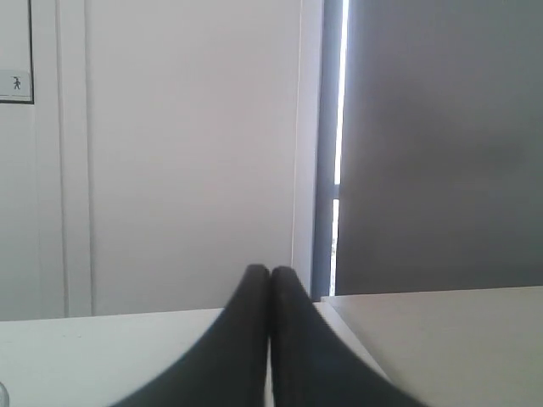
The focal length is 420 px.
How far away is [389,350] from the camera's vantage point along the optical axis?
0.627 m

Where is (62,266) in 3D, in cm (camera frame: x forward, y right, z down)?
(87.2, -43.0, 16.8)

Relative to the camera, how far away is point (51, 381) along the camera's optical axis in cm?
54.1

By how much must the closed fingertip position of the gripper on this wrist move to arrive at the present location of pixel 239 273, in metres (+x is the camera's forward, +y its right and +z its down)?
(0.810, -0.070, 0.162)

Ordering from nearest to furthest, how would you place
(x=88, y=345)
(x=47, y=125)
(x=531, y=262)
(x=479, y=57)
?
(x=88, y=345), (x=47, y=125), (x=479, y=57), (x=531, y=262)

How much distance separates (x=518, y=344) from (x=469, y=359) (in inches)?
3.87

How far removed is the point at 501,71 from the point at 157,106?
75.7 cm

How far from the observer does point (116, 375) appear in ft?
1.817

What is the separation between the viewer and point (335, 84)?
2.939 ft

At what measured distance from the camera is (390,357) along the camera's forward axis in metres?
0.608

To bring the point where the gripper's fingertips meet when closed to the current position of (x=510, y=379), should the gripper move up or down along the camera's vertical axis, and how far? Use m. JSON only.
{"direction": "down", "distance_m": 0.220}

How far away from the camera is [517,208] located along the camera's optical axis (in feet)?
3.320

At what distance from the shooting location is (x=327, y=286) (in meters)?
0.968

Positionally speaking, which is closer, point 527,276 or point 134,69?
point 134,69

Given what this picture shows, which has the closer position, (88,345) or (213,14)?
(88,345)

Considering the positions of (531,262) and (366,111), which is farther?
(531,262)

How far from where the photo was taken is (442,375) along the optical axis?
564 millimetres

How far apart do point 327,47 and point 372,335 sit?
22.44 inches

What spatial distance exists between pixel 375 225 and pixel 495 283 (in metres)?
0.359

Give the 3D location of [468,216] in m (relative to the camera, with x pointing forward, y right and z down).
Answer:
(1.001, 0.471, 0.074)

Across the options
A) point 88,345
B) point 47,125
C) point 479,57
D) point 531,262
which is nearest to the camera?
point 88,345

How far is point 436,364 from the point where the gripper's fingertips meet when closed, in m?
0.566

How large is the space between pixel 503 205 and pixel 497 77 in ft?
0.985

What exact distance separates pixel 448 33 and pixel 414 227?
1.428 feet

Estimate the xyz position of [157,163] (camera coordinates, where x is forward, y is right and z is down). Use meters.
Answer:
(0.867, -0.234, -0.046)

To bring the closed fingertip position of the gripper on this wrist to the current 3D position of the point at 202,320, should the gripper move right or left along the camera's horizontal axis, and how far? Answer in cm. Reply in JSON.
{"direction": "left", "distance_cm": 11.6}

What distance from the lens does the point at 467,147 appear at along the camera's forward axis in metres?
0.964
